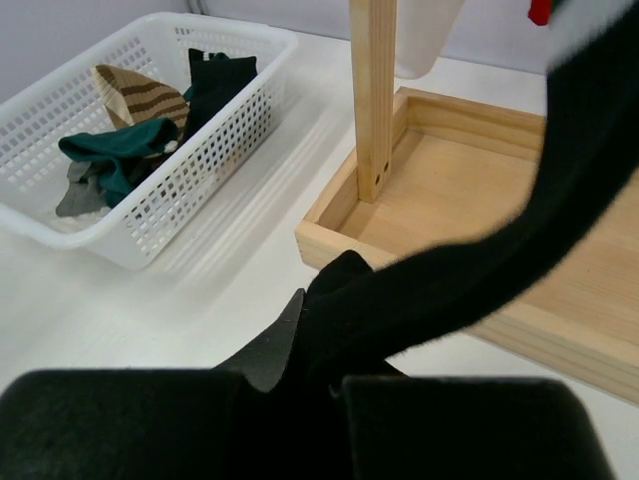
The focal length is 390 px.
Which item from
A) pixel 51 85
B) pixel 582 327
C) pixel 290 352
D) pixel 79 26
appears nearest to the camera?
pixel 290 352

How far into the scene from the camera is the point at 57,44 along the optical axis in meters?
0.616

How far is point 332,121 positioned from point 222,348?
323 millimetres

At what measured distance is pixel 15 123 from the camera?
0.439 meters

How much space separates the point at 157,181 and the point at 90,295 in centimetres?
15.6

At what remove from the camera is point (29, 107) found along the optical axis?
448 millimetres

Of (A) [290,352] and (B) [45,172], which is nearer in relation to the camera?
(A) [290,352]

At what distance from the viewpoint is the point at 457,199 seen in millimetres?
402

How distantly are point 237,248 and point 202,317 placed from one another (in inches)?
3.18

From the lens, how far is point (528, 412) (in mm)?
33

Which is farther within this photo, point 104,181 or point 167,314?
point 104,181

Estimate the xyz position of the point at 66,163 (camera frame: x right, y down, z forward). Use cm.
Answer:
(-32.0, -10.1, 49.0)

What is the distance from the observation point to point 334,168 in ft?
1.508

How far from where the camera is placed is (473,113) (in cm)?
41.8

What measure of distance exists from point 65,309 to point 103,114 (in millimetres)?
270

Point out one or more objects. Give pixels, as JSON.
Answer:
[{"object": "taut black sock", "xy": [480, 269]}]

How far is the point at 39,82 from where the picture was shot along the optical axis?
0.454m

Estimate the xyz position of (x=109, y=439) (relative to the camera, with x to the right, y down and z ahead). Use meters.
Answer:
(-0.017, 0.016, 0.031)
